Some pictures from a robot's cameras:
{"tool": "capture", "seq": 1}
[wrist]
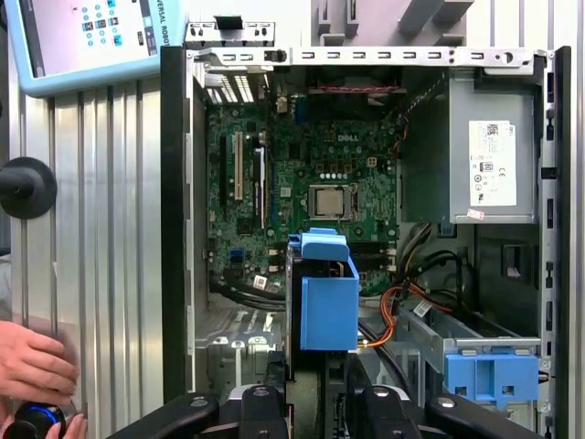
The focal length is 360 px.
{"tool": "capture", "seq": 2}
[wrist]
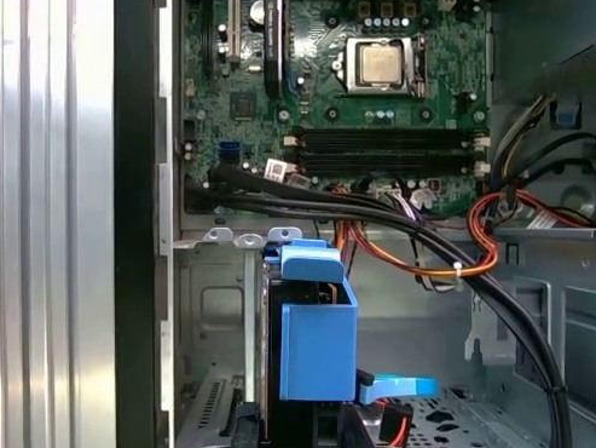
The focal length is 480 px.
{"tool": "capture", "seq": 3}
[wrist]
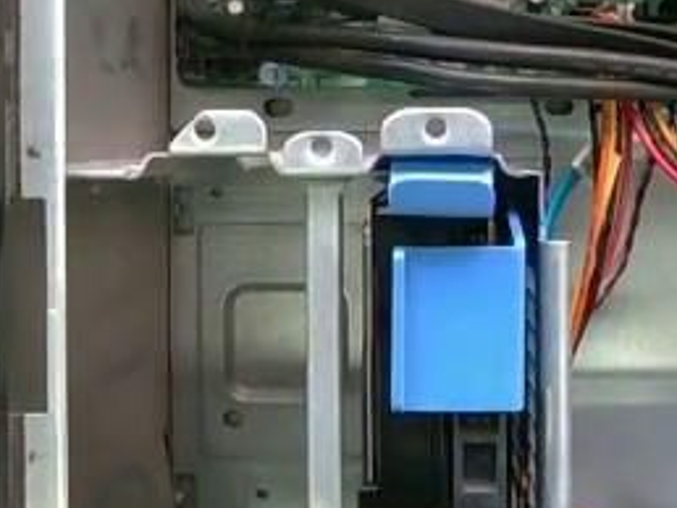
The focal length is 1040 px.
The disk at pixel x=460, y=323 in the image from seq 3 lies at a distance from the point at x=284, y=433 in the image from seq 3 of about 0.173m.
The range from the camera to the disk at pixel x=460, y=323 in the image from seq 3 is 0.163m.
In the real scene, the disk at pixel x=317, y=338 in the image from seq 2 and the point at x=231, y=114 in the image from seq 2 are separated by 0.289m, point to point.
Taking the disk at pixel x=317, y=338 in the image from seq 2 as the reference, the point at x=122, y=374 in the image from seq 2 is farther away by 0.100m.
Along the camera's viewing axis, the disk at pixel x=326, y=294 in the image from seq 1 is 0.121m out.
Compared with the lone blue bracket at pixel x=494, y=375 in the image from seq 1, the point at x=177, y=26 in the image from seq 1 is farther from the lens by 0.126m.
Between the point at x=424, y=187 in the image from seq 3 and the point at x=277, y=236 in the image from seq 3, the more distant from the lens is the point at x=277, y=236 in the image from seq 3.
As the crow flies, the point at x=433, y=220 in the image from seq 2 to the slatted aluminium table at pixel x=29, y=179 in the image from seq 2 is 0.334m.
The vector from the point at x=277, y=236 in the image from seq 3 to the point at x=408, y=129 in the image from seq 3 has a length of 0.164m.
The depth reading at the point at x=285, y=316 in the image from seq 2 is 0.119m.
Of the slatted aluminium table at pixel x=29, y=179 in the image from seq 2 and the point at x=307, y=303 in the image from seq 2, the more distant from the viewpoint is the slatted aluminium table at pixel x=29, y=179 in the image from seq 2.
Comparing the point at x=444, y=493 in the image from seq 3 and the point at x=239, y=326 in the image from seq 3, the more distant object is the point at x=239, y=326 in the image from seq 3.
